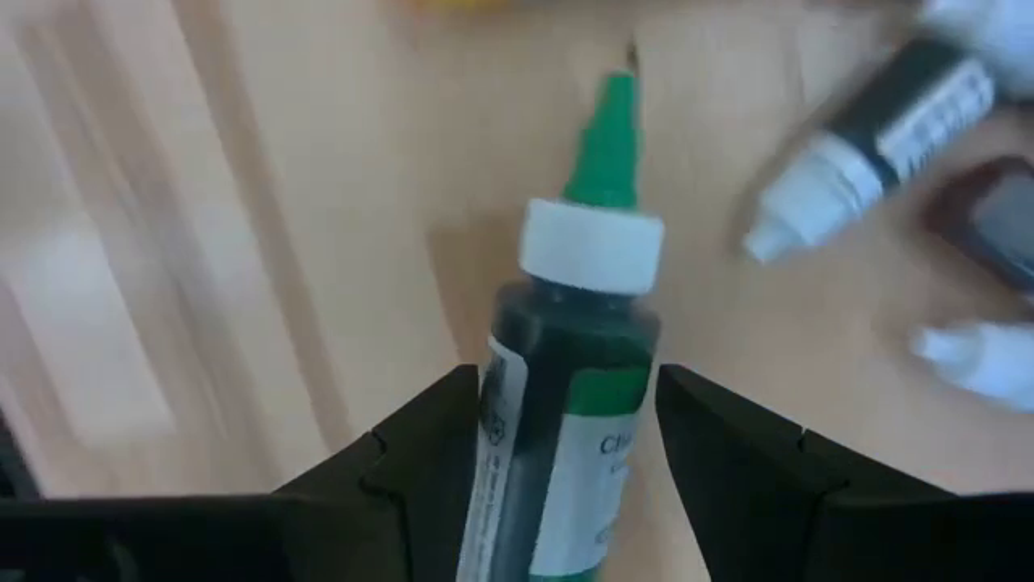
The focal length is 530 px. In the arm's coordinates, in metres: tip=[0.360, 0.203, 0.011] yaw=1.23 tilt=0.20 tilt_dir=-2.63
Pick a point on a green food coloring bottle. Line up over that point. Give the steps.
Green food coloring bottle: at (566, 388)
Spot straight below the gripper: (569, 382)
Offset right in the picture ~ 0.001 m
Offset up in the picture ~ 0.003 m
Picture right, in the arm's axes = (cos(yaw), sin(yaw)) = (cos(1.23), sin(1.23)) = (0.334, 0.942)
Picture up, in the arm's axes = (-sin(yaw), cos(yaw)) = (-0.942, 0.334)
Move = offset right * picture right + offset up * picture up = 0.001 * (0.334, 0.942) + 0.003 * (-0.942, 0.334) = (-0.002, 0.002) m
New position = tip + move = (0.360, 0.203) + (-0.002, 0.002) = (0.358, 0.205) m
Distance to move = sqrt((-0.002)**2 + 0.002**2) = 0.003 m
Lined up to begin with (within 0.02 m)? 0.003 < 0.02, so yes
